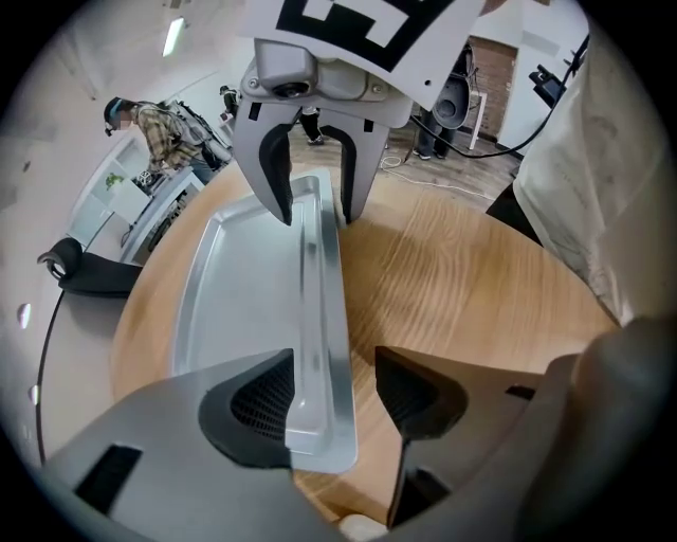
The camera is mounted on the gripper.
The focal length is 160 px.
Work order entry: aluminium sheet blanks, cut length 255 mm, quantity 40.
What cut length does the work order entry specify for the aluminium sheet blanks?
255 mm

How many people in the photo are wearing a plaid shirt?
One person.

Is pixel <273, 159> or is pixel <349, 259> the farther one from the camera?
pixel <349, 259>

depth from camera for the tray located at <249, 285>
around 158 millimeters

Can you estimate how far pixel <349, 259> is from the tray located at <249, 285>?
around 109 millimeters

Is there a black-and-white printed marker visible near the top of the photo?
Yes, a black-and-white printed marker is visible near the top.

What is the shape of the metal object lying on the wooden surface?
It is rectangular with rounded corners.

